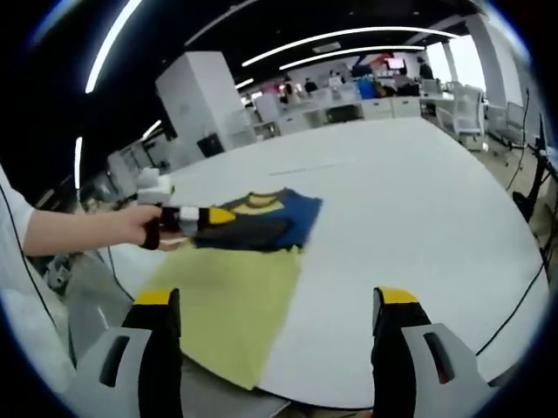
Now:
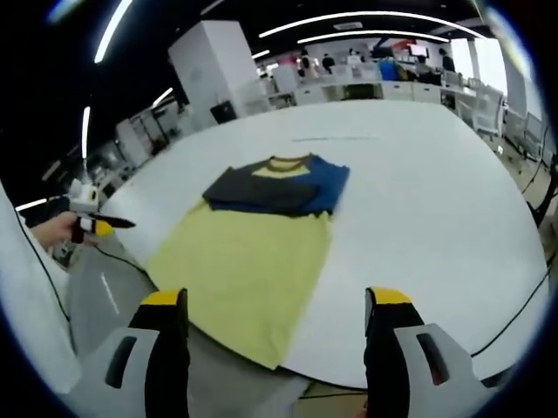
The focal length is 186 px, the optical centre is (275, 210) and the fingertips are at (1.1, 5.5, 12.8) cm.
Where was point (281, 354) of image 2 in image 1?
[257, 375]
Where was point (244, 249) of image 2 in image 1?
[222, 284]
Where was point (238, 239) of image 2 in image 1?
[217, 274]
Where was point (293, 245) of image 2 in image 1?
[265, 279]
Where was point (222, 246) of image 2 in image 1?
[203, 282]
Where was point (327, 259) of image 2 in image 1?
[296, 290]
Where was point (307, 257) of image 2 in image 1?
[277, 289]
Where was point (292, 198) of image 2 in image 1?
[266, 234]
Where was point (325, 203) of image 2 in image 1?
[296, 237]
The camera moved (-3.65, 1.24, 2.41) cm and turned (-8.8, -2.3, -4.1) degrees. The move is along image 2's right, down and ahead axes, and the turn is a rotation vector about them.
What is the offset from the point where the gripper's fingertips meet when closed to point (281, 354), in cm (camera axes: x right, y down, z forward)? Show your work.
Match in image 1: (257, 375)
Lens distortion: too large to triangulate
Depth ≈ 16.2 cm
Right of the camera ≈ 0.6 cm
Down from the camera ≈ 16.2 cm
Offset = (right, down, depth) − fingertips = (0.6, 16.2, 16.2) − (1.1, 5.5, 12.8) = (-0.5, 10.7, 3.4) cm
Would closing now pinch that exact spot? no
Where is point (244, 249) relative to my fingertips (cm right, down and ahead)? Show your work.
Match in image 1: (222, 284)
Lens distortion: too large to triangulate
Depth ≈ 29.3 cm
Right of the camera ≈ -5.1 cm
Down from the camera ≈ 6.4 cm
Offset = (right, down, depth) − fingertips = (-5.1, 6.4, 29.3) − (1.1, 5.5, 12.8) = (-6.2, 0.9, 16.5) cm
Would closing now pinch that exact spot? no
